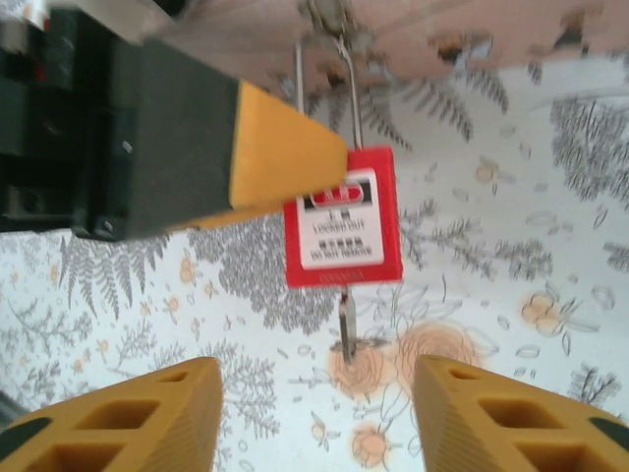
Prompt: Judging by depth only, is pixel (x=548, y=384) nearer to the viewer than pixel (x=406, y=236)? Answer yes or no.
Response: yes

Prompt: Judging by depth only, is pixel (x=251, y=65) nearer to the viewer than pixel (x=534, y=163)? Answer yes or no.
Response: no

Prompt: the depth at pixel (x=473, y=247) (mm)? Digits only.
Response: 181

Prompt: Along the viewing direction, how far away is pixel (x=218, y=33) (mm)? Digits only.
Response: 179

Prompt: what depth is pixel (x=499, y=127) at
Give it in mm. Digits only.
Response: 181

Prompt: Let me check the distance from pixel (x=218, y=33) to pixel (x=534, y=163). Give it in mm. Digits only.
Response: 156

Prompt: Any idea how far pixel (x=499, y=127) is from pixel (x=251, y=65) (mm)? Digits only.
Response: 130

